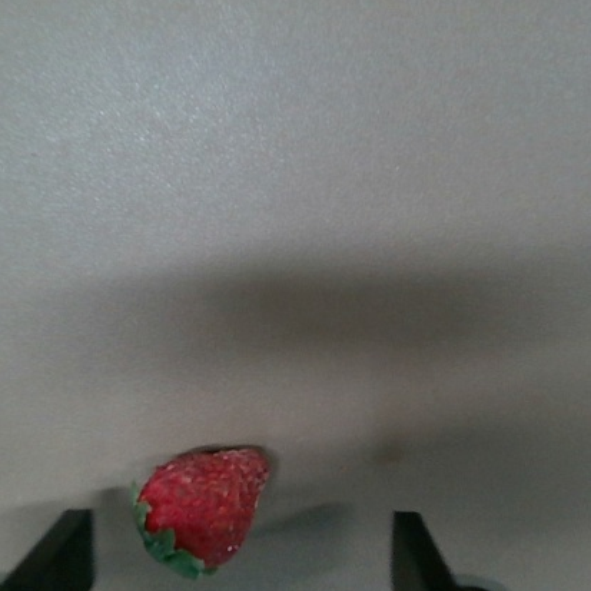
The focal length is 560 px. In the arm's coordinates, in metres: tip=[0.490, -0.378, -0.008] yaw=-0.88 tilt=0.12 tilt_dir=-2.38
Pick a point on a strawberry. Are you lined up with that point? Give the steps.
Strawberry: at (195, 505)
Going straight down, the gripper lands at: (243, 527)
Offset right in the picture ≈ -0.009 m
Offset up in the picture ≈ 0.023 m
Picture right, in the arm's axes = (cos(yaw), sin(yaw)) = (cos(-0.88), sin(-0.88)) = (0.637, -0.771)
Picture up, in the arm's axes = (-sin(yaw), cos(yaw)) = (0.771, 0.637)
Move = offset right × picture right + offset up × picture up = -0.009 × (0.637, -0.771) + 0.023 × (0.771, 0.637) = (0.012, 0.022) m
Goal = tip + move = (0.490, -0.378) + (0.012, 0.022) = (0.502, -0.356) m
Distance to move = √(0.012² + 0.022²) = 0.025 m
Lined up (within 0.02 m)? 0.025 ≥ 0.02, so no
